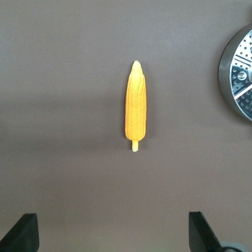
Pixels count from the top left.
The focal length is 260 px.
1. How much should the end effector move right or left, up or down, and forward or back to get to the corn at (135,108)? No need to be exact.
2 centimeters to the right; 4 centimeters up; 41 centimeters forward
